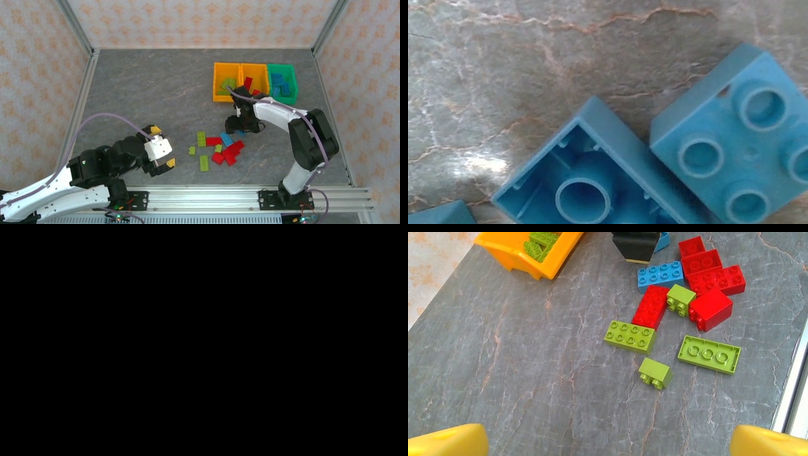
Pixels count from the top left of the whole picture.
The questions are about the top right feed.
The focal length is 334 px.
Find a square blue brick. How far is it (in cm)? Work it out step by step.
Position in the image: (751, 148)
Opposite edges: (691, 189), (804, 96)
Apparent size = √((804 − 691)² + (189 − 96)²) = 146 px
Physical size ≈ 3.1 cm
Distance = focal length × physical size ÷ apparent size = 334 × 3.1 ÷ 146 = 7.1 cm
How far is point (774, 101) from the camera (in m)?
0.07
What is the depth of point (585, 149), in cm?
8.9
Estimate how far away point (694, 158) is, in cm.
7.5
